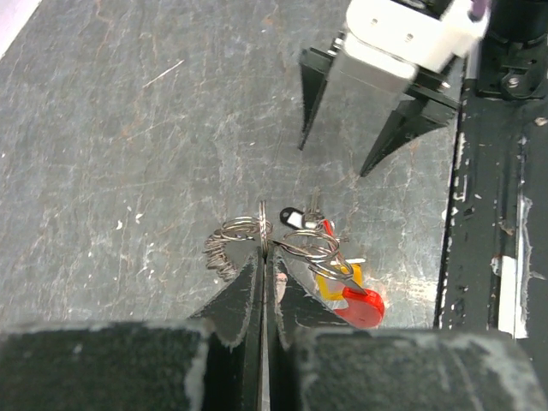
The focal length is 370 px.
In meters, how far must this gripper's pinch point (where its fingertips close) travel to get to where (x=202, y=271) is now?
0.256

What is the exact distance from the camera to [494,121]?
403 mm

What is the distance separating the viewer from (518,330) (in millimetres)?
317

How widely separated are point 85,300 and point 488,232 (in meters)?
0.422

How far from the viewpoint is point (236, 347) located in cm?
4.0

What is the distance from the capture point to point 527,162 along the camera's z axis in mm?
376

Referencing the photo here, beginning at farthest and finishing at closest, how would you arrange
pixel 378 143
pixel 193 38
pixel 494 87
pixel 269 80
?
pixel 193 38 → pixel 269 80 → pixel 494 87 → pixel 378 143

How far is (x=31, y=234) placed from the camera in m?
0.446

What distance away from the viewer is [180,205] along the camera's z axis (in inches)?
16.82

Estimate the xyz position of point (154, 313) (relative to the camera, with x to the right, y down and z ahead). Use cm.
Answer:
(-12.4, 11.2, 37.9)

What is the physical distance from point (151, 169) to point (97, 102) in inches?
6.20

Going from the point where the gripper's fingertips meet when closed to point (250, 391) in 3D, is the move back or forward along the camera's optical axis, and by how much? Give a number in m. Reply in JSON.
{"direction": "back", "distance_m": 0.094}

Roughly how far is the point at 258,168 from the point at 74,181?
240mm

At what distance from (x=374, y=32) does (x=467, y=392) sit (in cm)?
19.3

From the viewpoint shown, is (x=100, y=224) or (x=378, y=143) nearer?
(x=378, y=143)

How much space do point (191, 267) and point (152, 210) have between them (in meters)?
0.089

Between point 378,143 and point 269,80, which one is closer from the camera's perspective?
point 378,143

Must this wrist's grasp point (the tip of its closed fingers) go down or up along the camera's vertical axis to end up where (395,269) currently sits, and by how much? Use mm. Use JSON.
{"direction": "down", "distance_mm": 43}

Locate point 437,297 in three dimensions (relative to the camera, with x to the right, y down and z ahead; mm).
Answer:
(152, 86, 345)

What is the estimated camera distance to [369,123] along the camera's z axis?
1.412 feet

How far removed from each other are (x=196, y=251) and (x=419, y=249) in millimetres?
229

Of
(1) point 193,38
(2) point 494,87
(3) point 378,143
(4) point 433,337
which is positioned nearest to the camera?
(4) point 433,337

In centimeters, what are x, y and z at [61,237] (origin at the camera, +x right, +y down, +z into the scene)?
(-25.5, 3.8, 43.7)

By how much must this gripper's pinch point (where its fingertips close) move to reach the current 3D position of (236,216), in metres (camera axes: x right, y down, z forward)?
(-0.038, -0.007, 0.260)

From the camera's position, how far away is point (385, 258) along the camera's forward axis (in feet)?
1.195

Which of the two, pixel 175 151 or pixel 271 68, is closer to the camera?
pixel 175 151

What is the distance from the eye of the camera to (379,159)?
1.077 feet
